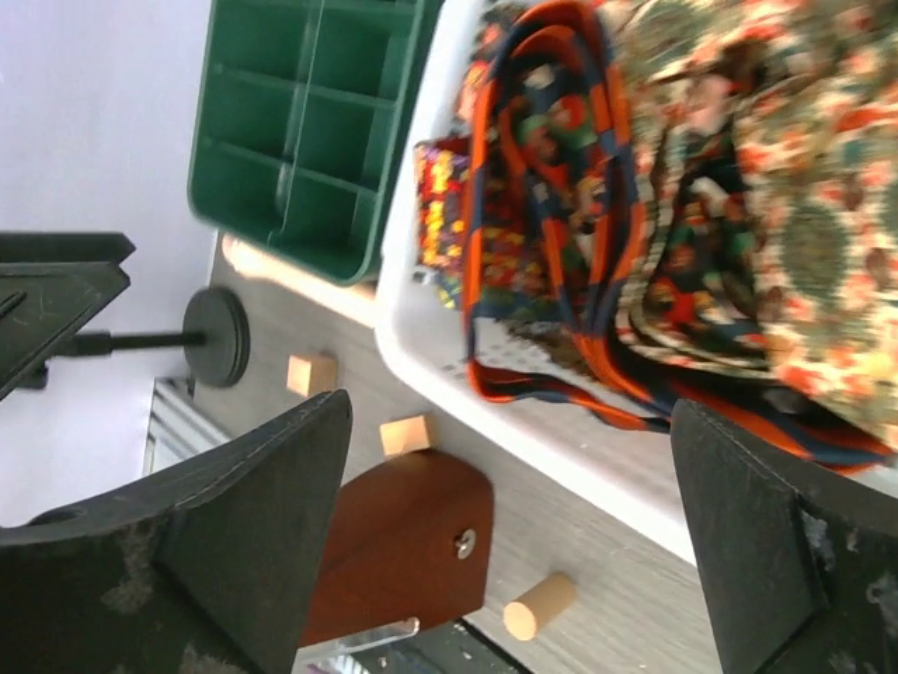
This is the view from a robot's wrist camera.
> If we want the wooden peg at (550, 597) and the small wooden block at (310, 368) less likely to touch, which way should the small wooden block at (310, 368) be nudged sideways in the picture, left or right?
left
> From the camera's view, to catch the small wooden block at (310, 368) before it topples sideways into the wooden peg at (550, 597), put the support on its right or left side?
right
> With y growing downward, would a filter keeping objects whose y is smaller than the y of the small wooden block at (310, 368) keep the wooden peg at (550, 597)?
no
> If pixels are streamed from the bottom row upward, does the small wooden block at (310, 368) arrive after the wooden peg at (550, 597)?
yes
